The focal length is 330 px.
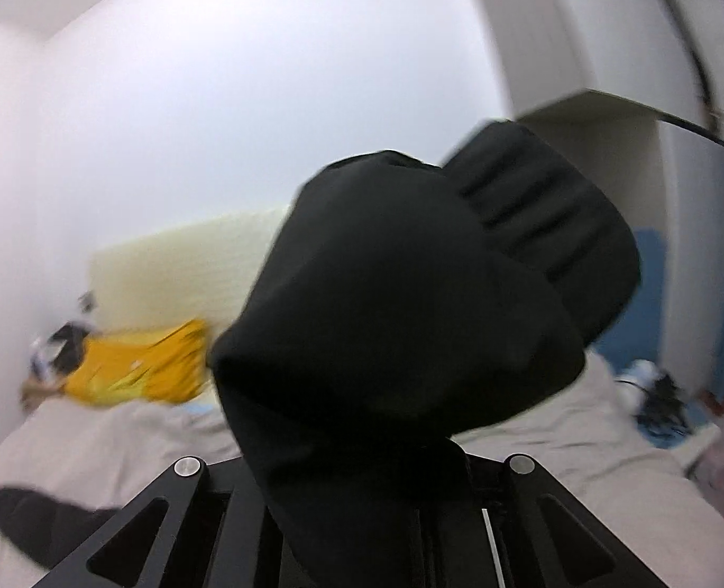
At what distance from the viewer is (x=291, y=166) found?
40.85 inches

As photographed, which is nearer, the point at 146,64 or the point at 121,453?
the point at 121,453

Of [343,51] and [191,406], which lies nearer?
[191,406]

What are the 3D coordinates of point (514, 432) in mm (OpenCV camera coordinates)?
(307, 277, 557)

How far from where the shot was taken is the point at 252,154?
1020mm

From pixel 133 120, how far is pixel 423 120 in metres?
1.159

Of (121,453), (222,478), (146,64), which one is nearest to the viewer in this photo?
(222,478)

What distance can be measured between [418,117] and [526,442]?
104.3 centimetres

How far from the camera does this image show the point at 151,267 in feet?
3.347

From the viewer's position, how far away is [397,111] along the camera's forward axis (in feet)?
3.320

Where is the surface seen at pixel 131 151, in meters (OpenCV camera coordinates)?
(-0.924, -0.579, 0.976)

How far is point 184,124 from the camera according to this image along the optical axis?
0.973 m

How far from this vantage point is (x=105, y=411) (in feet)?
2.296

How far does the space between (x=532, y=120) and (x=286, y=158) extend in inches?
35.09

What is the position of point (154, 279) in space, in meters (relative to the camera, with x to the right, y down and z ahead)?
(-0.769, -0.051, 1.028)

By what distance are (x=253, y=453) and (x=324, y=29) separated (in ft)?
4.373

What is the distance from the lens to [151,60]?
0.871 meters

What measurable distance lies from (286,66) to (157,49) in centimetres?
62.1

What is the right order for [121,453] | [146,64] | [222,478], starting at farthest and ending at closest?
[146,64]
[121,453]
[222,478]

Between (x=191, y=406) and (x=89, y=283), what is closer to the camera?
(x=191, y=406)

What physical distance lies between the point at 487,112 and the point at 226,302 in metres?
1.189

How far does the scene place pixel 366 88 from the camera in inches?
38.82

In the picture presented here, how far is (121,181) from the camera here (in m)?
1.002
